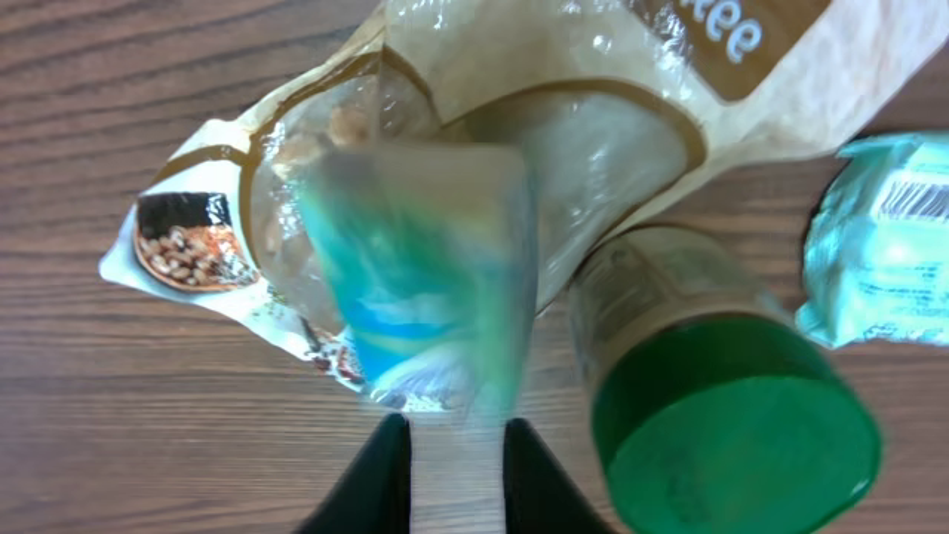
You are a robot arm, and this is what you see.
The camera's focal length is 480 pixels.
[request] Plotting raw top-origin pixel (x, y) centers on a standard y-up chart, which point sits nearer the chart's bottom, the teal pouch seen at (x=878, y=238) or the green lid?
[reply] the teal pouch
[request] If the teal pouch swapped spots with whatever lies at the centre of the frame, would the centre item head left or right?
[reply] right
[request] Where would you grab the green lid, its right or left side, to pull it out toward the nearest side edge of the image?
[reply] right
